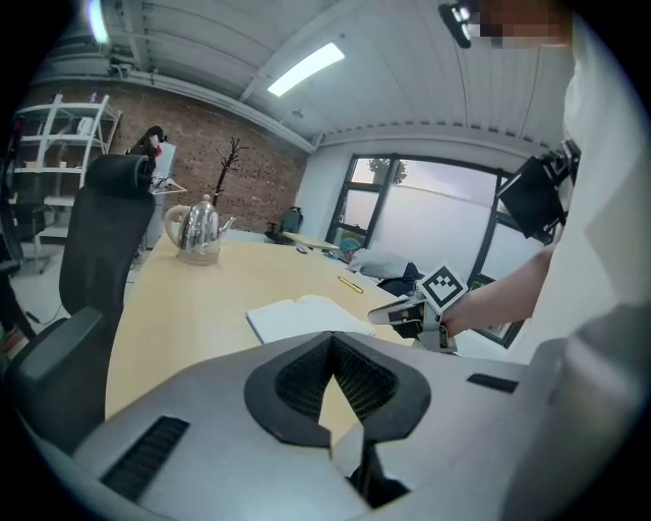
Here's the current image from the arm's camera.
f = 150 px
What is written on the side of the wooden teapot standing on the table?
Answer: The teapot on the table is shiny and metallic rather than wooden, and no writing can be made out on it.
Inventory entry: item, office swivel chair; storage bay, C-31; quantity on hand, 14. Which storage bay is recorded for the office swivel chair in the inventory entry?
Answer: The recorded storage bay is C-31.
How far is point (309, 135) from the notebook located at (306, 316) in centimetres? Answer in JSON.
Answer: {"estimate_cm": 412}
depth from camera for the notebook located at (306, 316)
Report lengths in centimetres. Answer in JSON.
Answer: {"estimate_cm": 40}
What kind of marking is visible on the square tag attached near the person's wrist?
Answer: The square tag bears a black-and-white blocky pattern resembling a fiducial marker.
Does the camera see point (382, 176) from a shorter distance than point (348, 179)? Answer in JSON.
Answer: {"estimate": true}
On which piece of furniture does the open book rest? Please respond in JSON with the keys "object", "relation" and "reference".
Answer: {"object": "open book", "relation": "on", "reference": "table"}
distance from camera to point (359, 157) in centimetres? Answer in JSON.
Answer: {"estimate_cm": 295}
